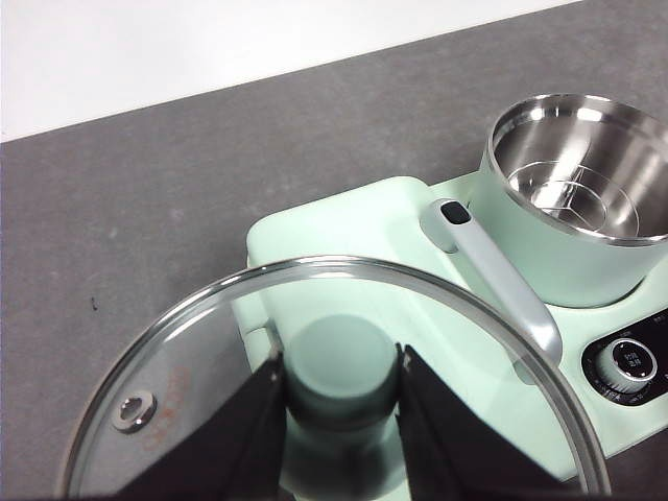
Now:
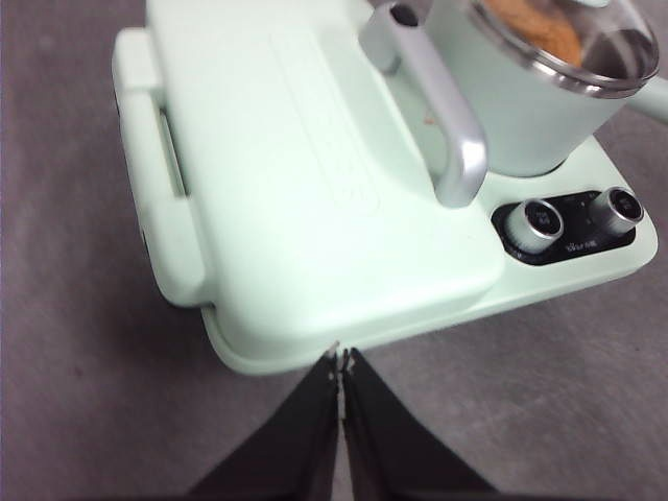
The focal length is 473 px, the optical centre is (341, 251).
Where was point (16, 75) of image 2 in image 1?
[159, 307]
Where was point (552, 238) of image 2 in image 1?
[647, 379]
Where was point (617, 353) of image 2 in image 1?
out of view
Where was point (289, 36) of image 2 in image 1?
[361, 241]
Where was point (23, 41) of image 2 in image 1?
[158, 274]
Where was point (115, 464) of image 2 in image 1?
out of view
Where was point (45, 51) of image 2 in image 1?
[176, 279]
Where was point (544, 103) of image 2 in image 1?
[603, 258]
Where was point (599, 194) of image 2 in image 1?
out of view
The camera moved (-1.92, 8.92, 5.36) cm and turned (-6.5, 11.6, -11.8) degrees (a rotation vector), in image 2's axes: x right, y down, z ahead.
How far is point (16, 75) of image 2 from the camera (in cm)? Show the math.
Match in image 1: (159, 307)
Lens distortion: small
Without the rotation = (159, 307) rotated by (6.5, -11.6, 11.8) degrees = (36, 203)
Disparity in y = 203 − 75 = 128 px
Pixels from centre = 203 − 251 = -48 px
Depth = (focal length × move down − pixels from centre × move ahead) ÷ disparity = (473 × 8.92 − (-48) × 5.36) ÷ 128 = (4219.16 − (-257.28)) ÷ 128 = 4476.44 ÷ 128 = 35.0 cm
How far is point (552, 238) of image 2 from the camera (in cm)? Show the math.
Match in image 1: (647, 379)
Lens distortion: small
Without the rotation = (647, 379) rotated by (6.5, -11.6, 11.8) degrees = (497, 357)
Disparity in y = 357 − 238 = 119 px
Pixels from centre = 357 − 251 = 106 px
Depth = (focal length × move down − pixels from centre × move ahead) ÷ disparity = (473 × 8.92 − 106 × 5.36) ÷ 119 = (4219.16 − 568.16) ÷ 119 = 3651 ÷ 119 = 30.7 cm
